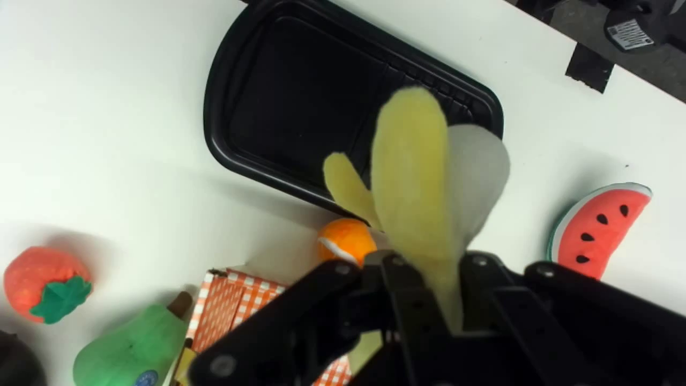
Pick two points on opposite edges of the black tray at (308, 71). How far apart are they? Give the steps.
Actual size ≈ 15.2 cm
Edges: (303, 198), (390, 35)
Size in pixels = √((390 − 303)² + (198 − 35)²) = 185 px
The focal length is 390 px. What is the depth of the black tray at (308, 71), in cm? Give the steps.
Depth = focal length × actual size ÷ size in pixels = 390 × 15.2 ÷ 185 = 32.0 cm
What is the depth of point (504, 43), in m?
0.372
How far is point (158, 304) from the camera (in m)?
0.332
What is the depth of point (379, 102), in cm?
35.1
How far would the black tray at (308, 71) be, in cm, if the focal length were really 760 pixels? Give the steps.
Depth = focal length × actual size ÷ size in pixels = 760 × 15.2 ÷ 185 = 62.4 cm
